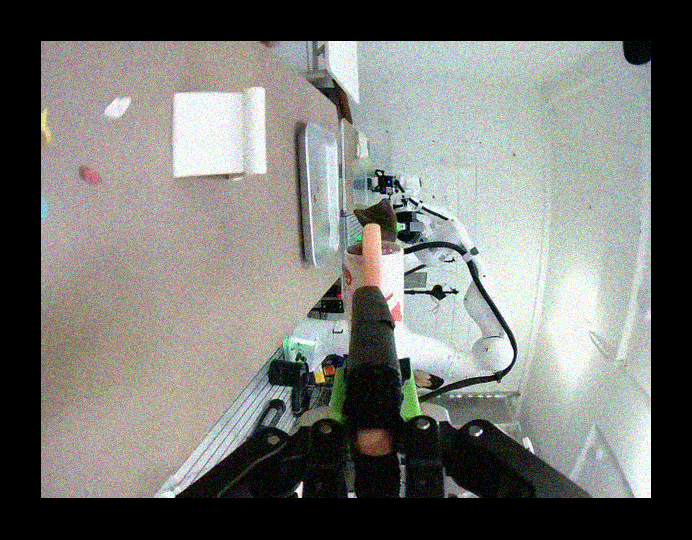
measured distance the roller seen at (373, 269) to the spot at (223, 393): 36.9 centimetres
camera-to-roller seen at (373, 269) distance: 21.0 centimetres
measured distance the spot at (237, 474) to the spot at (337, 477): 2.9 centimetres
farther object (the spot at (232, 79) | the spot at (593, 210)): the spot at (593, 210)
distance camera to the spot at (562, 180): 302.8 centimetres
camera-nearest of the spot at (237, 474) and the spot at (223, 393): the spot at (237, 474)
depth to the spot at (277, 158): 64.7 centimetres
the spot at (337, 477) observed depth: 8.2 centimetres
